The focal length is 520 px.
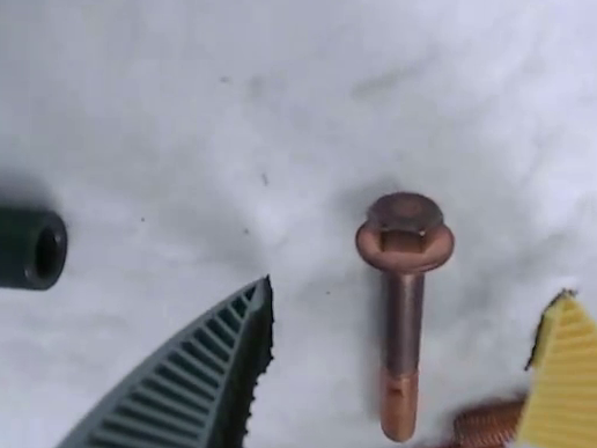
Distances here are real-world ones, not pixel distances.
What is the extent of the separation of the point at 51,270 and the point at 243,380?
0.06 metres

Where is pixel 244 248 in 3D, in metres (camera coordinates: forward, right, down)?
(0.136, -0.014, 0.006)

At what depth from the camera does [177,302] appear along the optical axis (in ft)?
0.48

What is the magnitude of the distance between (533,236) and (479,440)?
65 mm

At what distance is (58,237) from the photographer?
13.0 cm

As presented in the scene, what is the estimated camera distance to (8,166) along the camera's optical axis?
0.13m

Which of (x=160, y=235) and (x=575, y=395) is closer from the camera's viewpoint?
(x=575, y=395)

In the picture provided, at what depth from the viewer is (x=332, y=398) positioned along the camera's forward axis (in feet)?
0.52

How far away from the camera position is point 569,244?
0.411ft

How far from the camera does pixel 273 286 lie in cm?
14.1

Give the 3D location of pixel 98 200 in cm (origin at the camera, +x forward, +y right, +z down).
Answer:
(13.3, -5.0, -0.6)

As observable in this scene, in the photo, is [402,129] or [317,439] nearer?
[402,129]

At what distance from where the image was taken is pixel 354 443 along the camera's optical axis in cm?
16.5

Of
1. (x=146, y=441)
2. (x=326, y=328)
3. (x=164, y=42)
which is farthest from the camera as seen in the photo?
(x=326, y=328)

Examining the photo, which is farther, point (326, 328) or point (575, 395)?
point (326, 328)

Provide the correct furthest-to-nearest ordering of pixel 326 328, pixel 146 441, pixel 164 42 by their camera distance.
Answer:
pixel 326 328
pixel 164 42
pixel 146 441

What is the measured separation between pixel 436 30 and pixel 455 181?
34 mm

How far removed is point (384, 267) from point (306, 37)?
5.4cm

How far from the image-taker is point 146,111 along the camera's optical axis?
122mm

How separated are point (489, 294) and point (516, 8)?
0.227 ft

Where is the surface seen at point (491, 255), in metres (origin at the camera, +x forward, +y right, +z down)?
(0.130, 0.048, 0.008)

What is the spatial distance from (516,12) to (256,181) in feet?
0.22

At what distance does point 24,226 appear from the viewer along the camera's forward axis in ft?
0.41
